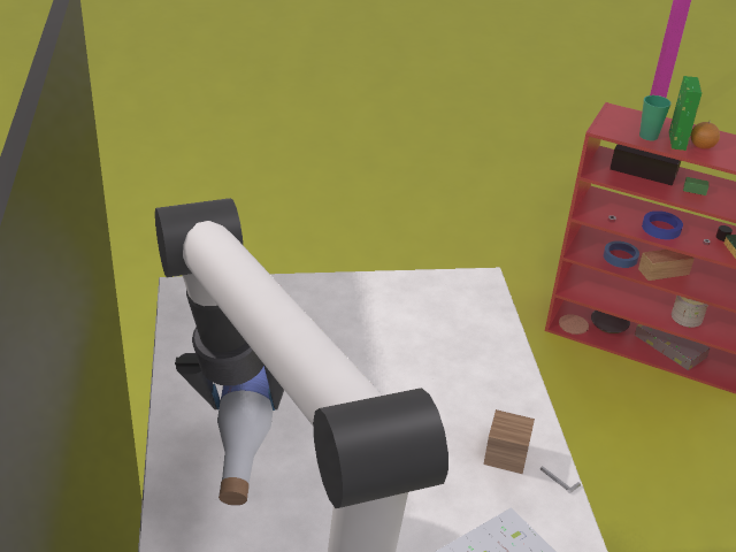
Q: distance the spot at pixel (221, 361) and the cube near (508, 442)
(A) 1.717m (B) 0.918m (C) 0.491m
A: C
Q: Give an estimate of the distance between the spot at pixel (229, 434) and the spot at pixel (604, 174).
(A) 1.829m (B) 0.994m (C) 0.293m (D) 0.540m
A: A
Q: What's the extra depth of the cube near (508, 442) beyond the spot at pixel (232, 489)?
(A) 0.068m (B) 0.295m (C) 0.142m (D) 0.614m
A: B
Q: What's the distance between the spot at pixel (232, 489) and the spot at pixel (513, 544)?
(A) 0.364m (B) 0.676m (C) 0.196m
A: A
Q: How far is the spot at pixel (513, 544) from where the picture was taken?
(A) 1.192m (B) 2.170m
A: A
Q: Please estimate how far the spot at pixel (577, 214) lies from the spot at pixel (54, 358).
(A) 1.898m (B) 3.928m (C) 0.917m
A: A
Q: Determine whether the spot at pixel (577, 214) is positioned at a distance of less than 2m from the camera.
(A) No (B) Yes
A: A
Q: Which one is less deep in the scene, the spot at pixel (604, 174) or the spot at pixel (221, 361)?
(A) the spot at pixel (604, 174) (B) the spot at pixel (221, 361)
A: B
